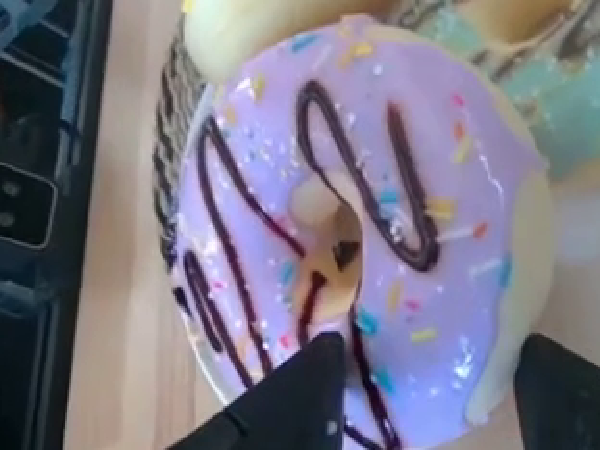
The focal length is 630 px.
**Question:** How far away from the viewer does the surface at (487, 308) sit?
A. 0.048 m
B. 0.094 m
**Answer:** B. 0.094 m

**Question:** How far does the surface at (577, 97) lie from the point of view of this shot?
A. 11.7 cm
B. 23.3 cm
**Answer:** A. 11.7 cm

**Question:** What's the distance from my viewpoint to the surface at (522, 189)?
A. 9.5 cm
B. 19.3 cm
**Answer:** A. 9.5 cm

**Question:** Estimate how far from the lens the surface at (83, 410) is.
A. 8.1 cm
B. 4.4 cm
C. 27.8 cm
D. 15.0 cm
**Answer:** C. 27.8 cm

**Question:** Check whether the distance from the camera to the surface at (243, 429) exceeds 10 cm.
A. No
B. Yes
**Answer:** A. No

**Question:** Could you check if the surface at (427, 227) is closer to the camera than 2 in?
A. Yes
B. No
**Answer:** B. No

